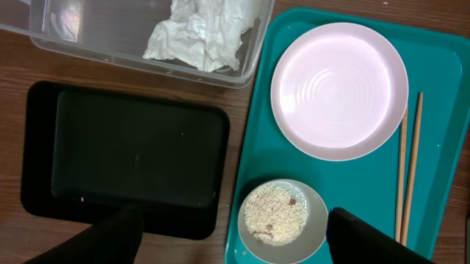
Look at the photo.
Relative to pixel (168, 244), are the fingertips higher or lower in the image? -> Higher.
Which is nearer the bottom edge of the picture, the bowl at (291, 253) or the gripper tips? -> The bowl at (291, 253).
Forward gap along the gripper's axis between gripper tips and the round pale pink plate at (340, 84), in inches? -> 10.2 inches.
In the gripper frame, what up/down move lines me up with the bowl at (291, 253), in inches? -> Down: 8.9 inches.
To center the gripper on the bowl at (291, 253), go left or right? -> Right.
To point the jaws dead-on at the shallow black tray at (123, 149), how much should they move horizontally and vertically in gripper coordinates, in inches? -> Left: 6.5 inches / down: 4.1 inches.
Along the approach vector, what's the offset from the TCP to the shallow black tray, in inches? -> 9.2 inches.
